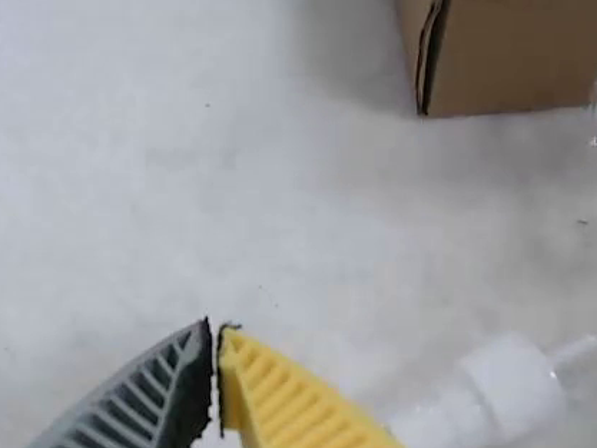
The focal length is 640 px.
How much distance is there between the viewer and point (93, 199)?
0.706 feet

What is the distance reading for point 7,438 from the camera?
0.582 feet

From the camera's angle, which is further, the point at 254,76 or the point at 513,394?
the point at 254,76

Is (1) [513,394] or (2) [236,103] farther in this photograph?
(2) [236,103]

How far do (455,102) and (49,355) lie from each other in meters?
0.149

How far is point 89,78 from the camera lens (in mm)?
247

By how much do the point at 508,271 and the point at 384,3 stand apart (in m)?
0.122

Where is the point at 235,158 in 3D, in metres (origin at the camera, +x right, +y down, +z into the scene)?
(-0.022, -0.023, 0.221)

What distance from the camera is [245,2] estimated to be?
0.261m

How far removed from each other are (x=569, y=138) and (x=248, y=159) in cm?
10.3

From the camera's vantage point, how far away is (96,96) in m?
0.241

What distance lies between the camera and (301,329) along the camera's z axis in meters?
0.184

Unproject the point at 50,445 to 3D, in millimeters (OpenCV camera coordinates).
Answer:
(-37, 33, 94)

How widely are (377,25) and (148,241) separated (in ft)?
0.395

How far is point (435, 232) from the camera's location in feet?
0.649

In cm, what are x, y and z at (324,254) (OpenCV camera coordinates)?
(0.8, 0.9, 19.6)

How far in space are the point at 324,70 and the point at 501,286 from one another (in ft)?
0.335

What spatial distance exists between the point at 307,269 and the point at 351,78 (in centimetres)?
8.0

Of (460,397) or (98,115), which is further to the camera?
(98,115)

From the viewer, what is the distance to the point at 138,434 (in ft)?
0.327

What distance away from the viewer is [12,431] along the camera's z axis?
0.585 ft
